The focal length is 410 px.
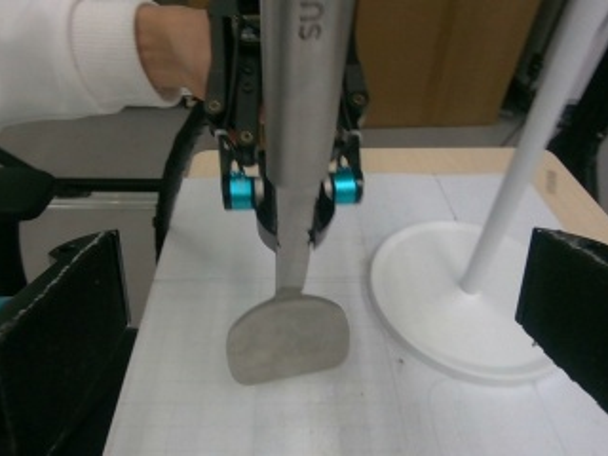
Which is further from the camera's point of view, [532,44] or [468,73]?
[532,44]

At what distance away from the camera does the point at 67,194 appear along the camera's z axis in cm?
147.7

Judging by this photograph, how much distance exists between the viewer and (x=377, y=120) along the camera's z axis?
1.97 meters

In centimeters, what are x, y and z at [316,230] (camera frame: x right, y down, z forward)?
(0.5, 0.1, 18.3)

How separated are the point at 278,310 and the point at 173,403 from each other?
154 mm

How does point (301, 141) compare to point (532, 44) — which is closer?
point (301, 141)

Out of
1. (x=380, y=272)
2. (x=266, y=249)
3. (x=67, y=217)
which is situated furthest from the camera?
(x=67, y=217)

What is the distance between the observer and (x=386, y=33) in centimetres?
171.1

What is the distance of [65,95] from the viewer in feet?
1.00

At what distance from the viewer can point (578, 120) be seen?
1364 millimetres

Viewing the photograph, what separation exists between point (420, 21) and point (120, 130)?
4.570 feet

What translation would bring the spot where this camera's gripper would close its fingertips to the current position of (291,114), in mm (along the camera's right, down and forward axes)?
(-5, -44, 18)

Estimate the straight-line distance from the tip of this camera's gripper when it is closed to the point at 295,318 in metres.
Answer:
0.19

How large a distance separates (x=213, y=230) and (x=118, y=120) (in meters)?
1.69

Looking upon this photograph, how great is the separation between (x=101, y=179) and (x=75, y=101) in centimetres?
134.3

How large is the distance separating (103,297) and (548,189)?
2.196 feet

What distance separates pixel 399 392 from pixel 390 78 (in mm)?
1693

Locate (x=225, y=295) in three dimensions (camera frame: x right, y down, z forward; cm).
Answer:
(-8.6, 7.4, 44.4)

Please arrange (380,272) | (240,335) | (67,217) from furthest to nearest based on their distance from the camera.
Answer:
(67,217) > (380,272) > (240,335)

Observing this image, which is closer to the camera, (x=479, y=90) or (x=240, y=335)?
(x=240, y=335)

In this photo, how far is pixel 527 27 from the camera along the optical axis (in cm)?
180.5

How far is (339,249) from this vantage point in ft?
1.64

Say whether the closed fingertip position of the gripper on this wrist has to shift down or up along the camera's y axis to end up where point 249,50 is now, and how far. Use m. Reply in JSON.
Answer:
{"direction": "up", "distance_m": 0.094}

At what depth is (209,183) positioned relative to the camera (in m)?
0.59

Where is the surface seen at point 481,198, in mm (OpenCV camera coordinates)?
(241, -40, 578)

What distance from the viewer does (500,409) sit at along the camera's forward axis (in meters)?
0.36

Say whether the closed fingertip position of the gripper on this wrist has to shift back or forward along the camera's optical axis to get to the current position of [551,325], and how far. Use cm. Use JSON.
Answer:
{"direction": "back", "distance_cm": 2.6}
